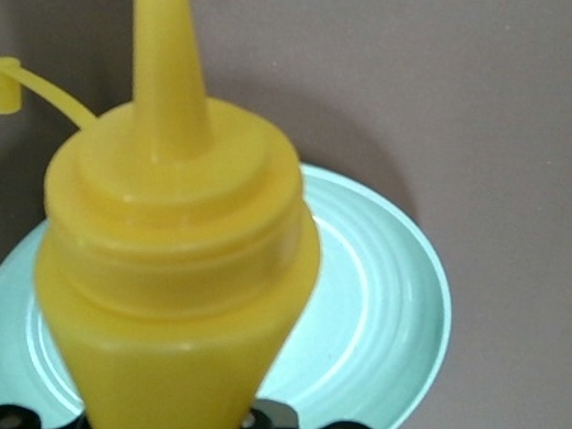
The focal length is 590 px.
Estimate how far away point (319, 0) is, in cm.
20.4
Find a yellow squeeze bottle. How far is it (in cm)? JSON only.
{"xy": [177, 266], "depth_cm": 7.6}
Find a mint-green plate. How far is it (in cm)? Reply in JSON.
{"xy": [361, 357], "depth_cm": 28.2}
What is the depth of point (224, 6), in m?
0.201
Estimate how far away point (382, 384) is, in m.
0.282
